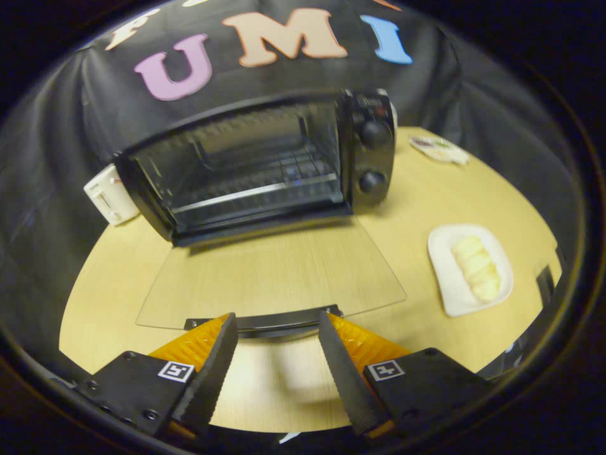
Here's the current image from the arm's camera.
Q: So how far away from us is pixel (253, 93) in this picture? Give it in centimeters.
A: 54.3cm or so.
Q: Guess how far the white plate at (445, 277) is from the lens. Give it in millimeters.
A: 203mm.
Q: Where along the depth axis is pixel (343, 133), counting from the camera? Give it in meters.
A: Pixel (343, 133) sits about 0.213m away.
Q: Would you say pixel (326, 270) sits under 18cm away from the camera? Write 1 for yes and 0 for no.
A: 0
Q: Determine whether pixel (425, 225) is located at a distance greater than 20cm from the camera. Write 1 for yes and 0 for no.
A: 1
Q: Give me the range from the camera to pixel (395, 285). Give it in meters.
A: Roughly 0.218m.
